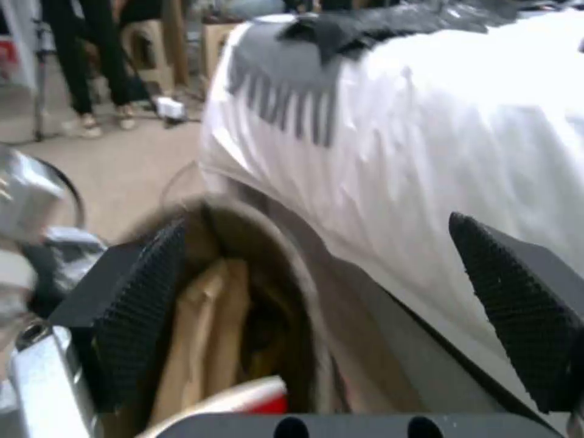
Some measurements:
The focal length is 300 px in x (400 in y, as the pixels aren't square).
Q: I want to know how far the point at 550,93 is from the camera. Report lengths in cm. Just the number.
A: 28.1
Q: Need depth of the point at 340,176 from the camera. Report lengths in cm. Just the number.
A: 52.3
Q: how far away is the point at 498,103 from the camera in this shot
Report lengths in cm. Just the number.
A: 31.5
Q: the depth at the point at 149,81 (cm)? Just the number.
A: 214.4
Q: Estimate depth: the point at 301,162. Report lengths in cm. Just the number.
A: 61.6
